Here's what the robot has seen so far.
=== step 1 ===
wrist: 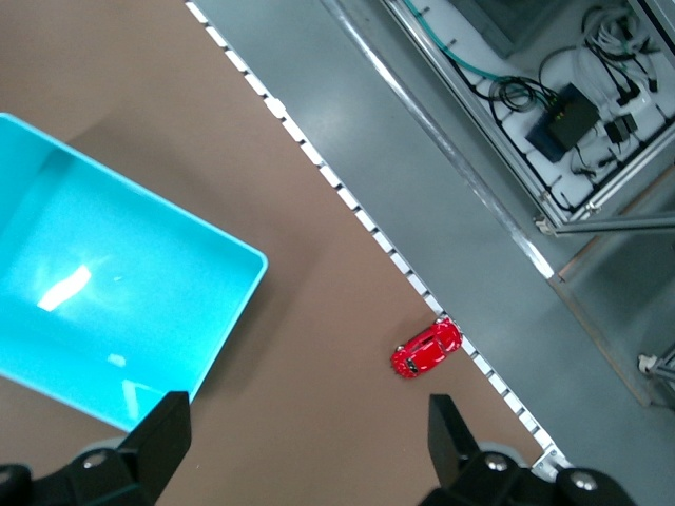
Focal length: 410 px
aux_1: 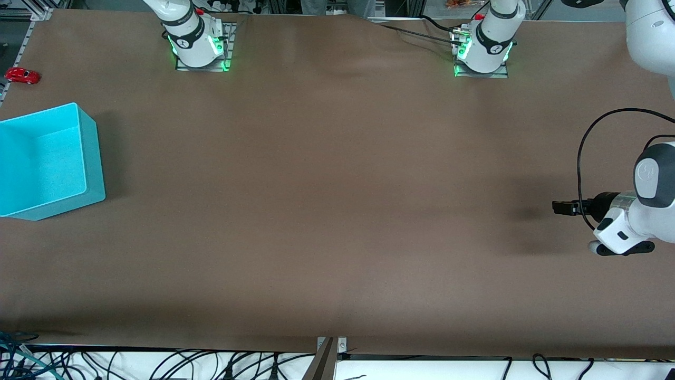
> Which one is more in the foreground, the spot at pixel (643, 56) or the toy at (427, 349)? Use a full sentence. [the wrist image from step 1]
Out of the spot at pixel (643, 56) and the toy at (427, 349), closest to the camera is the toy at (427, 349).
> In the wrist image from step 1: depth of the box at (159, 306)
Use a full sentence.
The box at (159, 306) is at a depth of 537 mm.
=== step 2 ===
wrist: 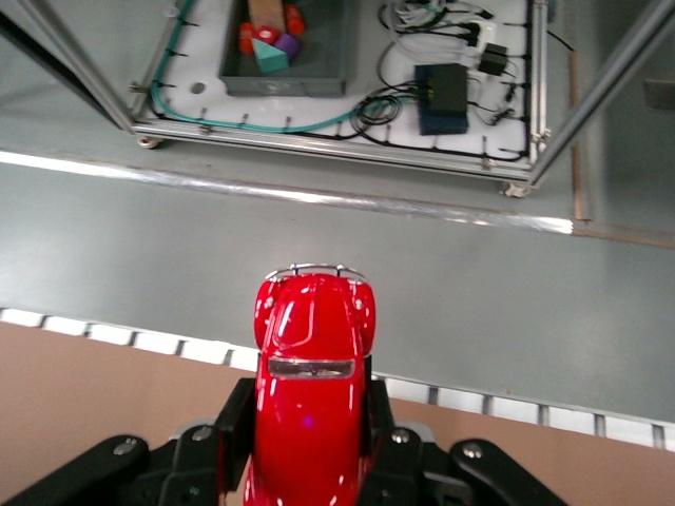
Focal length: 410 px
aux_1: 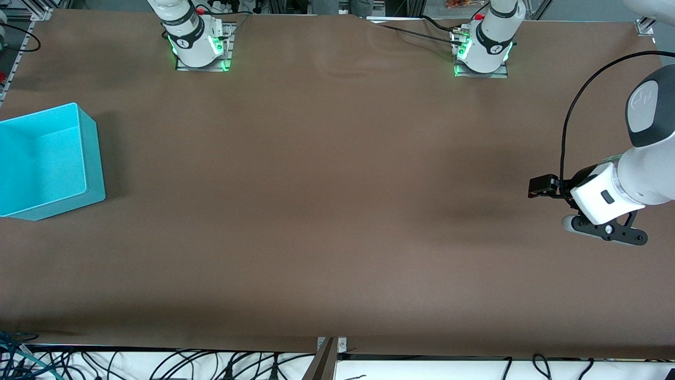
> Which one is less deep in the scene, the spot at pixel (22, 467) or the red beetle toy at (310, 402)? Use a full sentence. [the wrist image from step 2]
Between the spot at pixel (22, 467) and the red beetle toy at (310, 402), the one more in the foreground is the red beetle toy at (310, 402).
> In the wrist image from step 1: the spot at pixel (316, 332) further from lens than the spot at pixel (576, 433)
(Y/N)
N
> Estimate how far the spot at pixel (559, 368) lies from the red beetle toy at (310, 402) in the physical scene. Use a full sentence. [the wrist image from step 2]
The straight-line distance between the red beetle toy at (310, 402) and the spot at pixel (559, 368) is 1063 mm.
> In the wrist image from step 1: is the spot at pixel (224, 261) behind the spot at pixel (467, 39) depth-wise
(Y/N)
N
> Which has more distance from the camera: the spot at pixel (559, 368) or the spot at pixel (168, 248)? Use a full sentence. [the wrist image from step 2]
Of the spot at pixel (168, 248) and the spot at pixel (559, 368), the one sitting further away is the spot at pixel (168, 248).
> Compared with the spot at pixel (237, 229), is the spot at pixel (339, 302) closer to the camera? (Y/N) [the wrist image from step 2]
Y
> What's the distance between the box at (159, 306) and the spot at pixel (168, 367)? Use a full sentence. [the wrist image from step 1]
Measured point to point, the box at (159, 306) and the spot at pixel (168, 367) are 82 mm apart.
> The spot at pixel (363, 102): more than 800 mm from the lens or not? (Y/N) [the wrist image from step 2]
Y
